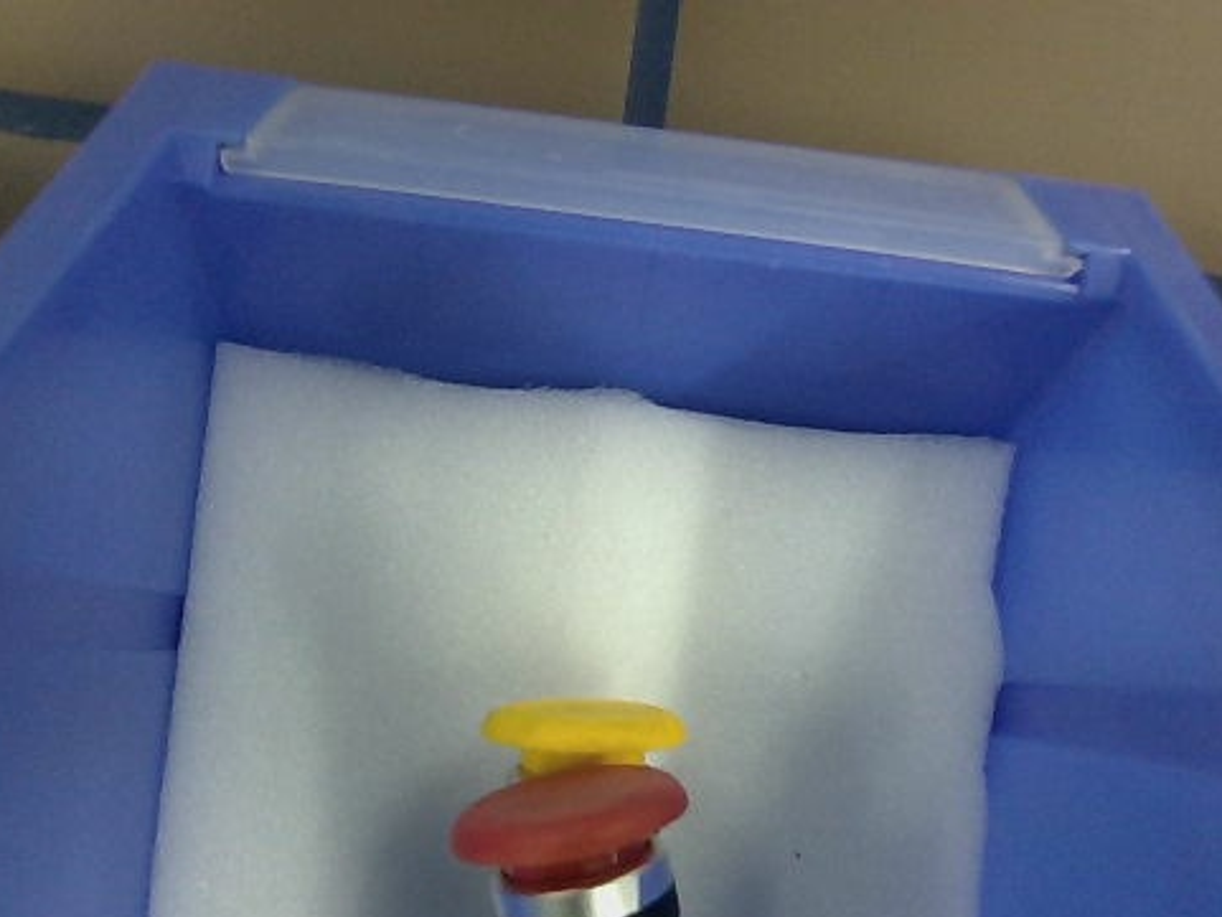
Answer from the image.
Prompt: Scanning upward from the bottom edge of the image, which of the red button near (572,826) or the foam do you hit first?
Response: the red button

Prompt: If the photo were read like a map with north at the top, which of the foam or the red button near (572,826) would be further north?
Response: the foam

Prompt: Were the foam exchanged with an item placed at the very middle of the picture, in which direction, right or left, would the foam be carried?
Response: right

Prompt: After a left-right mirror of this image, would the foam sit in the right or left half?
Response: right

